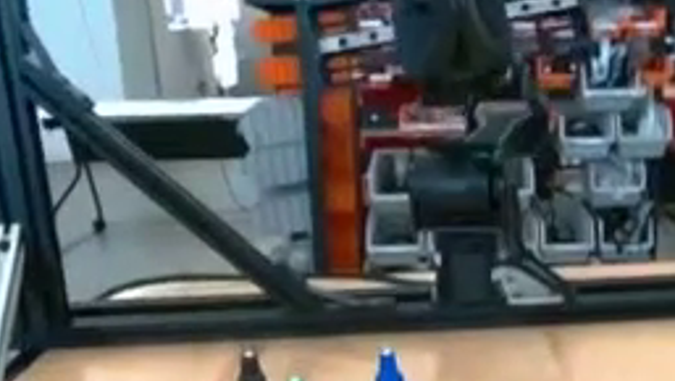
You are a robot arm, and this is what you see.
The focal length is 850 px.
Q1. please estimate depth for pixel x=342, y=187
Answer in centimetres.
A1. About 252.4 cm

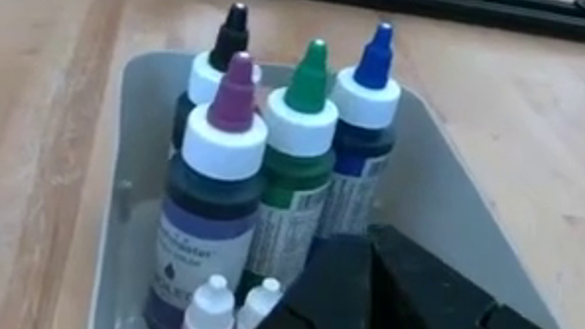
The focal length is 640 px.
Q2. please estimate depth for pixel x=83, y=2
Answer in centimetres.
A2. About 49.6 cm

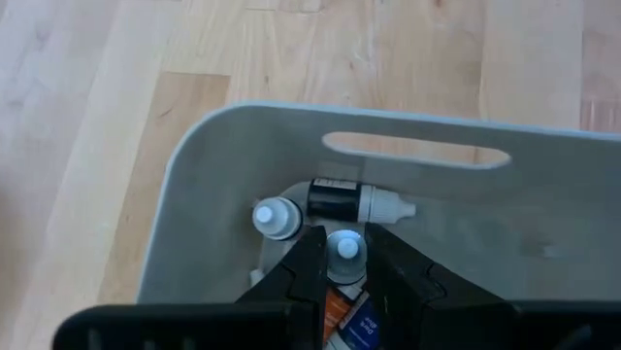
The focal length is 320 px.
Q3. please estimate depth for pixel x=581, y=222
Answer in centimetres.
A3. About 12.6 cm

